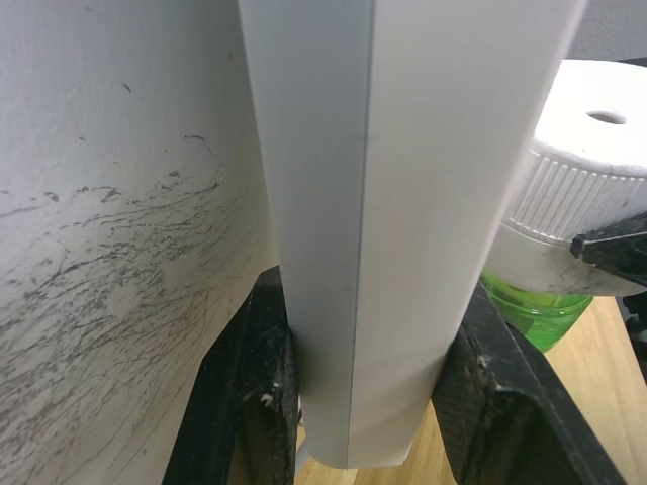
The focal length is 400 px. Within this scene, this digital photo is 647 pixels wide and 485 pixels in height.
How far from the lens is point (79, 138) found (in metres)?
0.061

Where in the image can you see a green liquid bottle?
[536, 314]

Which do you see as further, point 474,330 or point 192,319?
point 192,319

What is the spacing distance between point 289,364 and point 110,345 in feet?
0.134

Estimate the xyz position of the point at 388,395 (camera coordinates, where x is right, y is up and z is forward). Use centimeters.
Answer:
(1.2, -2.8, 7.3)

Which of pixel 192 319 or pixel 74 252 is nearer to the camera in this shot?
pixel 74 252

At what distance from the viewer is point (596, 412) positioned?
33.2 centimetres

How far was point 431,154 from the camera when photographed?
0.159 feet

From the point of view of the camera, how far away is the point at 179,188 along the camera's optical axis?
80 mm

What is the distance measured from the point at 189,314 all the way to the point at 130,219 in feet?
0.115

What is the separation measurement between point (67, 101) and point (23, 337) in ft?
0.125

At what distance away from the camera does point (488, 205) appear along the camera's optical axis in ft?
0.173

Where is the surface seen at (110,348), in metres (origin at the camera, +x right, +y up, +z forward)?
(-0.044, -0.022, 0.080)

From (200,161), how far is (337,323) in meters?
0.046

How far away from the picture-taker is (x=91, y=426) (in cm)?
8.3

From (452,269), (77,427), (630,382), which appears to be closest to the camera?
(452,269)

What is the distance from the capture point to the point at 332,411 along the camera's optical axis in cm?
7.8

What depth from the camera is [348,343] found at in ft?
0.208
